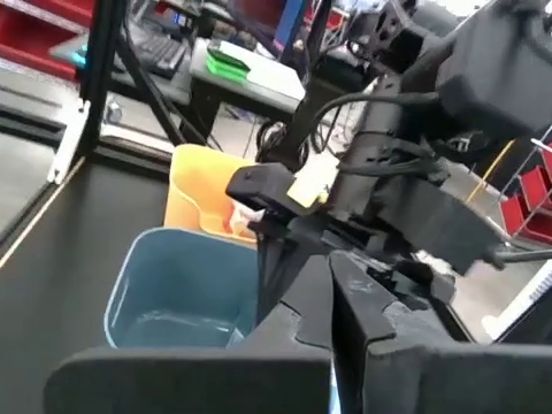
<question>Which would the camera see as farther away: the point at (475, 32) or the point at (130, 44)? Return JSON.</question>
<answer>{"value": "point at (130, 44)"}</answer>
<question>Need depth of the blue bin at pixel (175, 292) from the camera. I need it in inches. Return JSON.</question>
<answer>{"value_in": 17.7}</answer>
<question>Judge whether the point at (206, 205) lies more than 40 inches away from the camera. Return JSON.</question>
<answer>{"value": false}</answer>
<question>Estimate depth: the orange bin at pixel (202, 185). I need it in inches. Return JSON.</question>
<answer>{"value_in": 24.9}</answer>
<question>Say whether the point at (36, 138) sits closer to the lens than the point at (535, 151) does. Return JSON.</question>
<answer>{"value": true}</answer>
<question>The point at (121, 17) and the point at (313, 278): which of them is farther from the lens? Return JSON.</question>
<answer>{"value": "point at (121, 17)"}</answer>
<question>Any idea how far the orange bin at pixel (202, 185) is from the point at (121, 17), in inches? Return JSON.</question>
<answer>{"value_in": 11.5}</answer>
